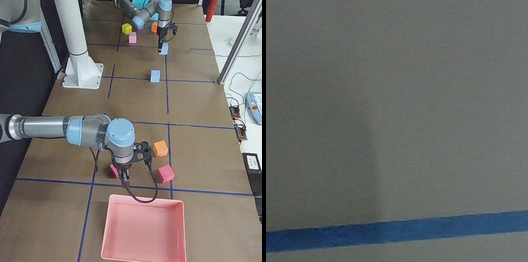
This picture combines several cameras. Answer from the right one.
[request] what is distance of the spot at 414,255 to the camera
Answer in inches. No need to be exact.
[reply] About 10 in.
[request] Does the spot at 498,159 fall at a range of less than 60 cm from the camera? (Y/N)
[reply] Y.
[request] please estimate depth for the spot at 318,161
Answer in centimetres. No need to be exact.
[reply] About 25 cm.
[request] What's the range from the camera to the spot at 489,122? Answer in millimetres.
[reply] About 254 mm.
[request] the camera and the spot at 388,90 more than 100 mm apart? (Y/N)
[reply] Y.
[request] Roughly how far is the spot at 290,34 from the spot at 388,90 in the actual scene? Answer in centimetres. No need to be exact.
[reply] About 5 cm.
